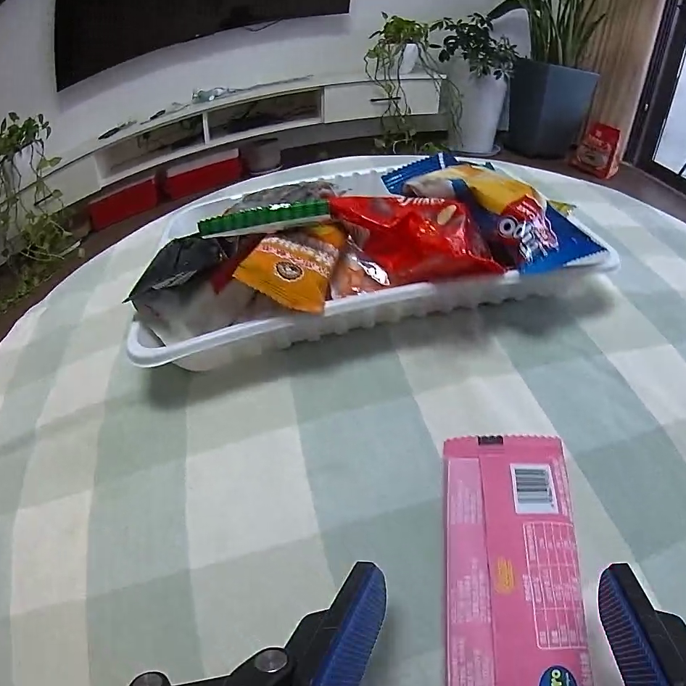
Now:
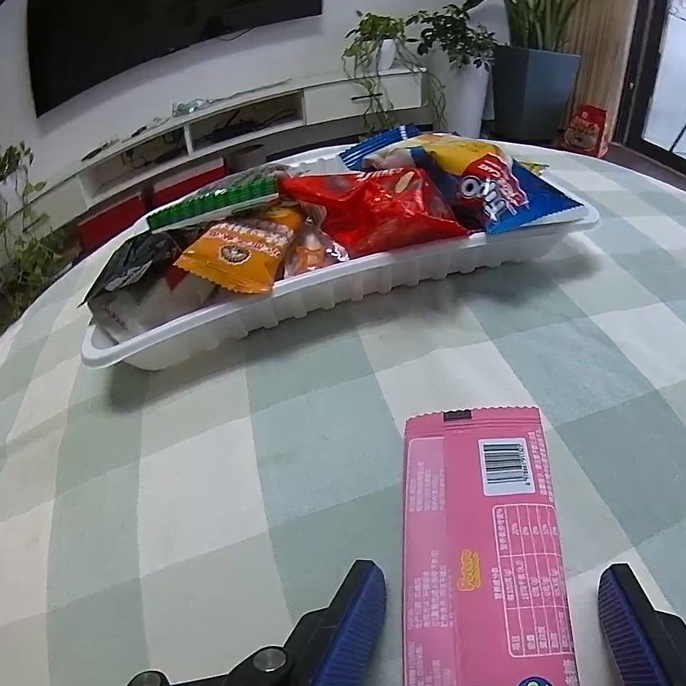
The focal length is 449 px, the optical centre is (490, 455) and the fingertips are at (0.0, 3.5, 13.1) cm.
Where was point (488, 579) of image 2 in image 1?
[520, 583]
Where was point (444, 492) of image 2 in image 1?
[481, 508]
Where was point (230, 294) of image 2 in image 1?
[282, 309]
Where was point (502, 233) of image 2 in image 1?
[534, 273]
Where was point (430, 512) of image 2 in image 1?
[469, 525]
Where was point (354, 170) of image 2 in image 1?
[396, 194]
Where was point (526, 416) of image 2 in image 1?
[550, 445]
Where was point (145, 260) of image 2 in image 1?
[195, 265]
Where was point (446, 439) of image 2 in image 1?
[481, 461]
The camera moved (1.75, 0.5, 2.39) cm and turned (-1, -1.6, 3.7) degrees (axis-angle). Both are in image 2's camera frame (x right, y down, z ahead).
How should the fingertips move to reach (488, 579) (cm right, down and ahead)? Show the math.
Match in image 1: (520, 583)
Lens distortion: small
Corrected for the turn = (520, 583) rotated by (1, 1.6, -3.7) degrees = (540, 572)
Shift in x = 540 - 488 = 52 px
Pixels from centre = 540 - 490 = 50 px
Depth = (focal length * move right - pixels from centre * move ahead) / shift = (449 * 1.75 - 50 * 2.39) / 52 = (785.75 - 119.5) / 52 = 666.25 / 52 = 12.8 cm
Right of the camera = (x - centre x) * depth / focal length = (488 - 490) * 12.8 / 449 = -0.1 cm
Down from the camera = (y - centre y) * depth / focal length = (579 - 455) * 12.8 / 449 = 3.5 cm
Offset = (right, down, depth) - fingertips = (-0.1, 3.5, 12.8) - (0.0, 3.5, 13.1) = (-0.1, 0.0, -0.3) cm
If I closed now, would that point be between the fingertips? yes
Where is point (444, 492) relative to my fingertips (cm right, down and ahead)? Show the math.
Match in image 1: (481, 508)
Lens distortion: small
Corrected for the turn = (481, 508) rotated by (1, 1.6, -3.7) degrees = (497, 500)
Shift in x = 497 - 444 = 53 px
Pixels from centre = 497 - 490 = 7 px
Depth = (focal length * move right - pixels from centre * move ahead) / shift = (449 * 1.75 - 7 * 2.39) / 53 = (785.75 - 16.73) / 53 = 769.02 / 53 = 14.5 cm
Right of the camera = (x - centre x) * depth / focal length = (444 - 490) * 14.5 / 449 = -1.5 cm
Down from the camera = (y - centre y) * depth / focal length = (492 - 455) * 14.5 / 449 = 1.2 cm
Offset = (right, down, depth) - fingertips = (-1.5, 1.2, 14.5) - (0.0, 3.5, 13.1) = (-1.5, -2.3, 1.4) cm
If I closed now, would that point be between the fingertips? no
